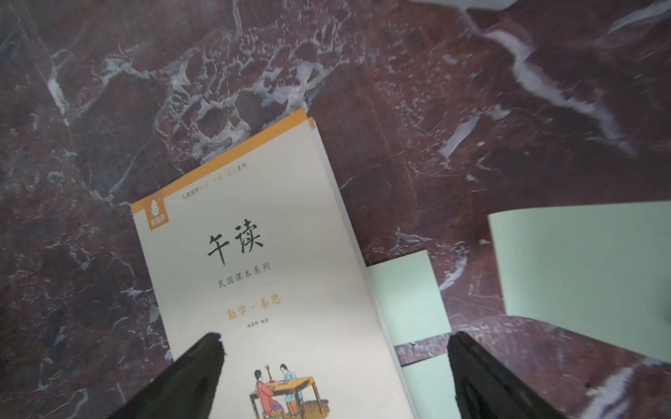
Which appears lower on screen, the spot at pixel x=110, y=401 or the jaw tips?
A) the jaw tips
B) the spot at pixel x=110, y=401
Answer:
B)
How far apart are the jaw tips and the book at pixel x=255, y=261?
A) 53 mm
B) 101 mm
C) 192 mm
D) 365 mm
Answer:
B)
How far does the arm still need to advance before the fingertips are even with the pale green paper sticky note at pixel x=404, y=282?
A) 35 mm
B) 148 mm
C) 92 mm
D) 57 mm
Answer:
D)
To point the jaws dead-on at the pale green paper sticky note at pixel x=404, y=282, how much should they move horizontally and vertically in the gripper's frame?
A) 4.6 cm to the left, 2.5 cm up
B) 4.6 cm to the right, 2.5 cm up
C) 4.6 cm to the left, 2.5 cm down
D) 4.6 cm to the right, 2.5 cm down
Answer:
D)
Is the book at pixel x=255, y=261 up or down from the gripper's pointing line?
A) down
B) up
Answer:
A)
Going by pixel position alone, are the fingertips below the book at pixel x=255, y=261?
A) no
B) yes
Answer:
B)
